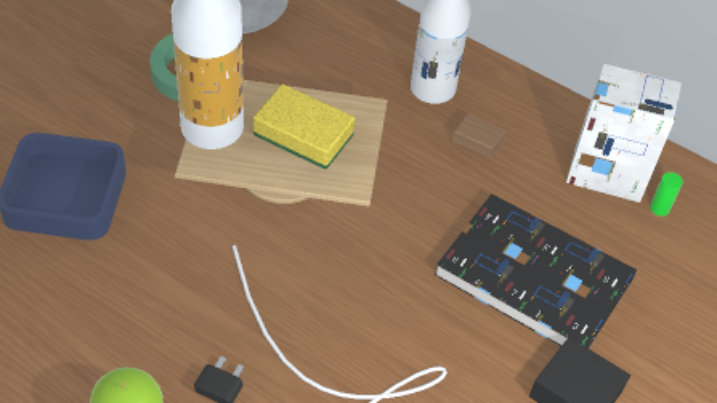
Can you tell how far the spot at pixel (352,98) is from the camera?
About 1.4 metres.
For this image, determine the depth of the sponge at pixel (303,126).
About 1.3 metres.
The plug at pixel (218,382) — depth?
About 1.2 metres.
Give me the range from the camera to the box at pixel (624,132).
About 1.3 metres.
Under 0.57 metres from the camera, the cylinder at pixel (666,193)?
No.
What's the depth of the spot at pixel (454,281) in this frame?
About 1.3 metres.
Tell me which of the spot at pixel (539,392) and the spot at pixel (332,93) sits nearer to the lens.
The spot at pixel (539,392).
